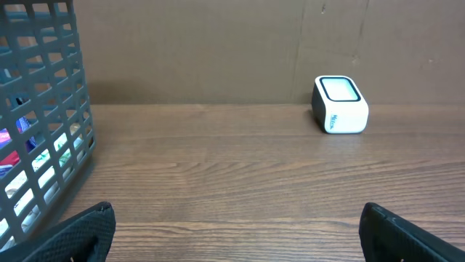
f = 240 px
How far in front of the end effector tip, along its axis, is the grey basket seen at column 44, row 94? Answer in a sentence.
In the gripper's forward direction, the gap from the tips to the grey basket seen at column 44, row 94 measures 18.6 cm.
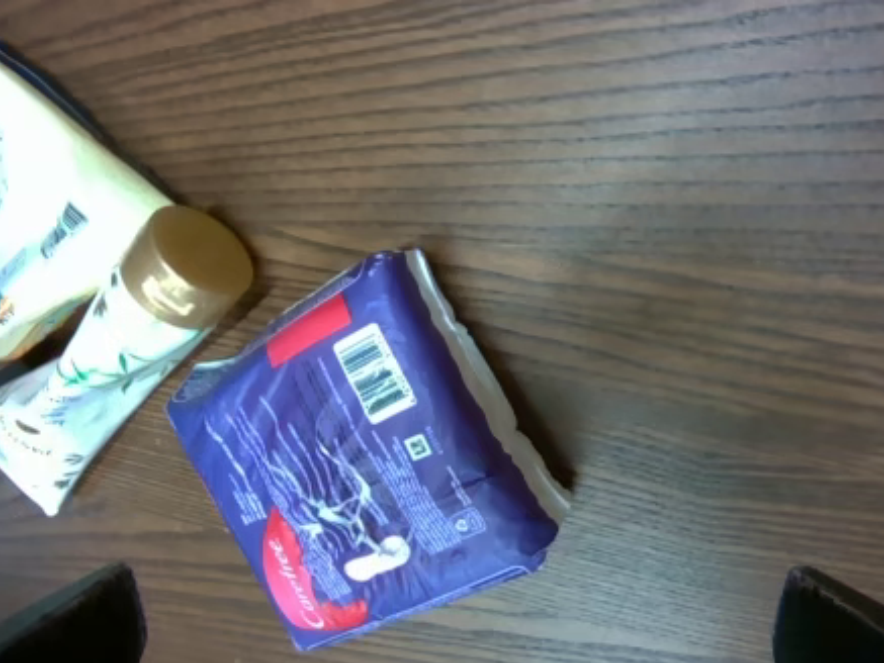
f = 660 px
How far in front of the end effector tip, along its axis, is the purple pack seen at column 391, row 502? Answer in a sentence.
In the gripper's forward direction, the gap from the tips to the purple pack seen at column 391, row 502 measures 12.7 cm.
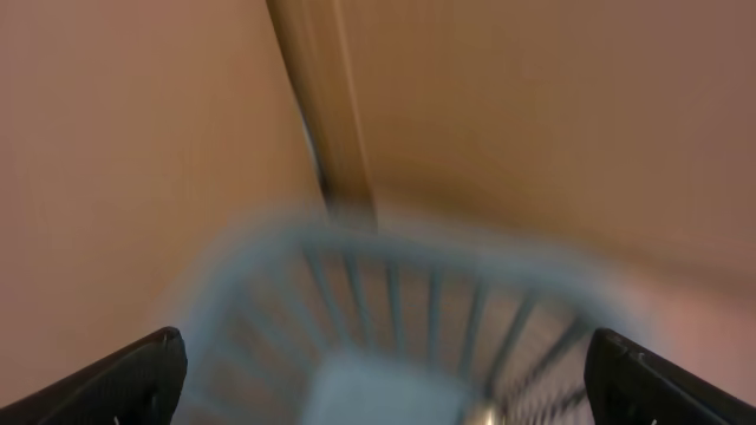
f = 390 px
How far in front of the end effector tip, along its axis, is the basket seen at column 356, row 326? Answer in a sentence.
In the gripper's forward direction, the gap from the tips to the basket seen at column 356, row 326 measures 25.0 cm.
